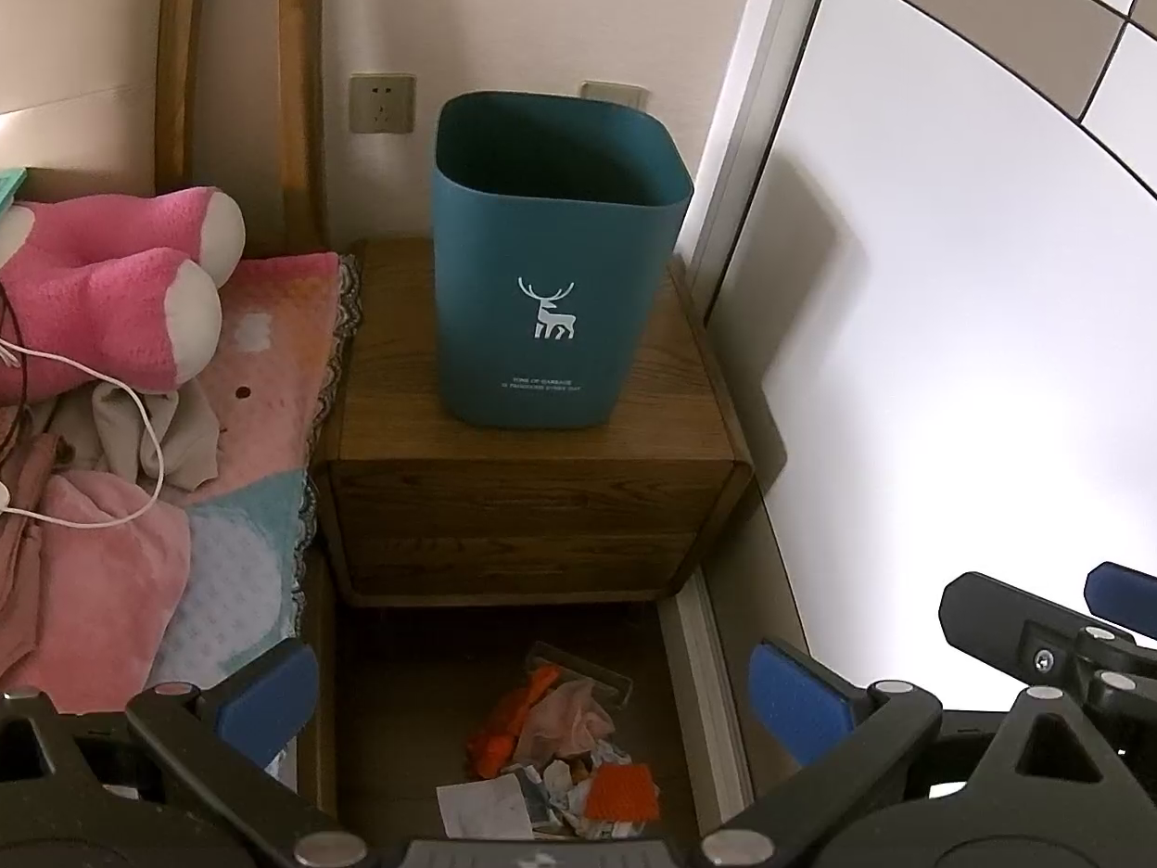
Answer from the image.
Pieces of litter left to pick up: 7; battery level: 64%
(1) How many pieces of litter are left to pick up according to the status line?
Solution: There are 7 pieces of litter left to pick up.
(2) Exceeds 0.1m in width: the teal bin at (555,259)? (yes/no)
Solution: yes
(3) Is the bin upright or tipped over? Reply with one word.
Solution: Upright
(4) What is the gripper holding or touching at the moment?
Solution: Nothing, it is empty.
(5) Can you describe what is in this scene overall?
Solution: A wooden nightstand stands between a bed and a white panel, with a teal bin bearing a white deer design on top of it. The bed on the left has a colourful cover, a pink and white plush item, some clothes and a white cable. A small heap of litter, including orange and white pieces, lies on the floor in front of the nightstand.
